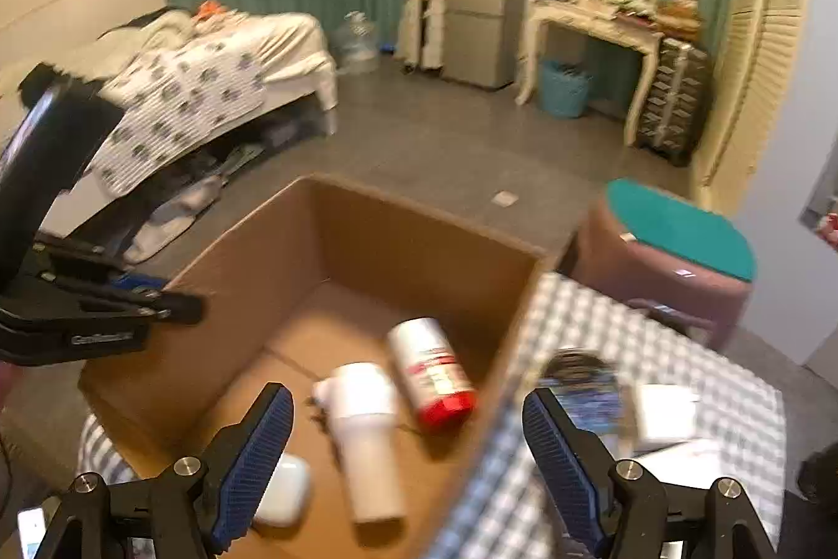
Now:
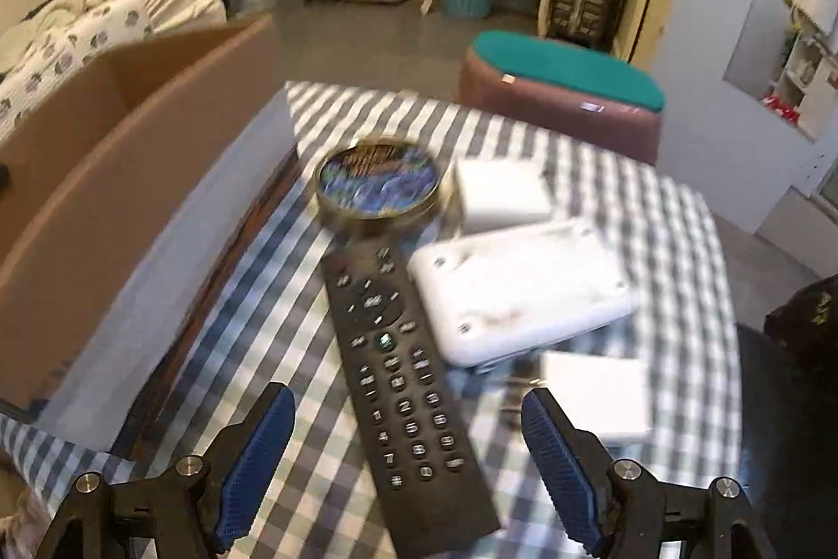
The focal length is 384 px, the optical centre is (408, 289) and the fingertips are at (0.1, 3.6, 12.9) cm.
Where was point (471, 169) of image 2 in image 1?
[649, 392]
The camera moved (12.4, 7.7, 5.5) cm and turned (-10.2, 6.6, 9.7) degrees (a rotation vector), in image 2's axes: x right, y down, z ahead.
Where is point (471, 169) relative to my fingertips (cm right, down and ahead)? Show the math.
Match in image 1: (649, 392)
Lens distortion: too large to triangulate
Estimated depth ≈ 21.2 cm
Right of the camera ≈ 3.6 cm
Down from the camera ≈ -6.9 cm
From the fingertips = (right, down, depth) - fingertips = (3.6, -6.9, 21.2) - (0.1, 3.6, 12.9) = (3.5, -10.5, 8.3) cm
Between the fingers? no
